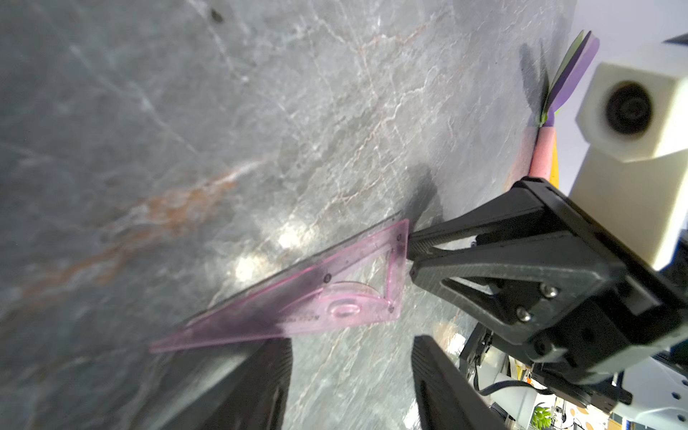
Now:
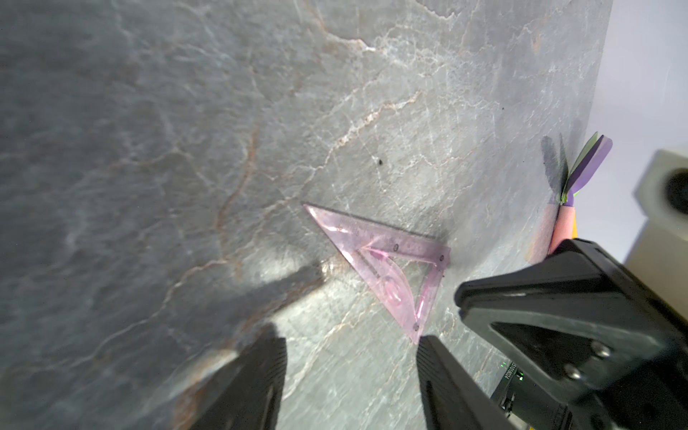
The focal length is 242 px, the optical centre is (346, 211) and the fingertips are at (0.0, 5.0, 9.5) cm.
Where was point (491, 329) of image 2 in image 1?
[443, 285]
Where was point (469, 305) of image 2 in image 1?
[418, 266]
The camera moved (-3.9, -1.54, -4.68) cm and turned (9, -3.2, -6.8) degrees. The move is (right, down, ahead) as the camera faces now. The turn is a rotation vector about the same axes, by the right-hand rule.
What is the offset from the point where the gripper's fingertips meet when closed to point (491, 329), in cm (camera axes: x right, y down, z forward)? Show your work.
Same point in image 1: (443, 285)
Lens distortion: small
Without the rotation = (443, 285) rotated by (-9, 3.2, 6.8) degrees = (454, 345)
Shift in x = 454 - 491 = -37 px
Pixels from centre = 454 - 346 = 108 px
Depth = (focal length · move right - pixels from centre · move ahead) / shift = (242 · (-3.9) - 108 · (-4.68)) / (-37) = (-943.8 - (-505.44)) / (-37) = -438.36 / (-37) = 11.8 cm
Right of the camera ≈ 7.1 cm
Down from the camera ≈ 5.4 cm
Offset = (right, down, depth) - fingertips = (7.1, 5.4, 11.8) - (0.0, 5.0, 9.5) = (7.1, 0.4, 2.3) cm
Between the fingers? no
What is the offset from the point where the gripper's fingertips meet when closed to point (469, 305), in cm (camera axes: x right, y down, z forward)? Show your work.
Same point in image 1: (418, 266)
Lens distortion: small
Without the rotation = (418, 266) rotated by (-9, 3.2, 6.8) degrees = (427, 319)
Shift in x = 427 - 469 = -42 px
Pixels from centre = 427 - 346 = 81 px
Depth = (focal length · move right - pixels from centre · move ahead) / shift = (242 · (-3.9) - 81 · (-4.68)) / (-42) = (-943.8 - (-379.08)) / (-42) = -564.72 / (-42) = 13.4 cm
Right of the camera ≈ 6.8 cm
Down from the camera ≈ 4.9 cm
Offset = (right, down, depth) - fingertips = (6.8, 4.9, 13.4) - (0.0, 5.0, 9.5) = (6.8, -0.1, 3.9) cm
Between the fingers? no
